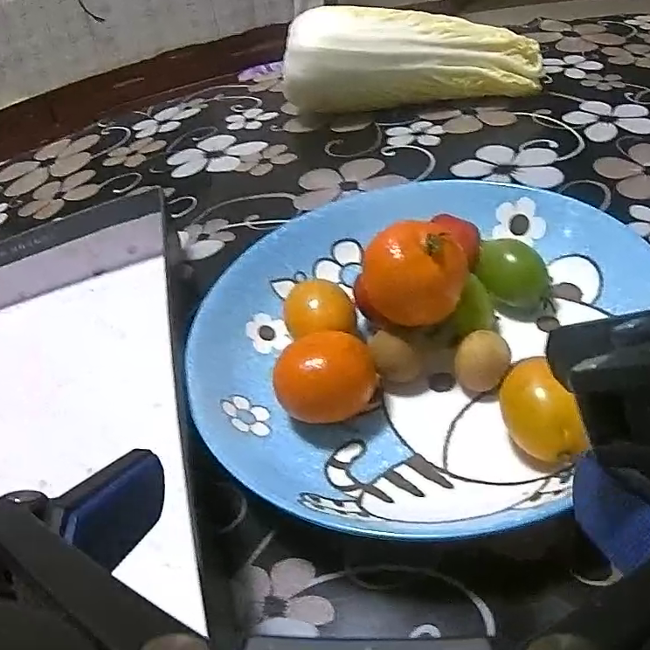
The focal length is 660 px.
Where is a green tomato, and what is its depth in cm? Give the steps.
Position in the image: (514, 275)
Edge pixels: (506, 305), (521, 242)
Size in the image = sqrt((521 - 506)^2 + (305 - 242)^2) = 65 px
Real size: about 2.9 cm
Distance = focal length * real size / size in the image = 660 * 2.9 / 65 = 29.4 cm
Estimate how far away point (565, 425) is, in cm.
21.5
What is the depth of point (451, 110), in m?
0.492
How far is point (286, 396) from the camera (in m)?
0.243
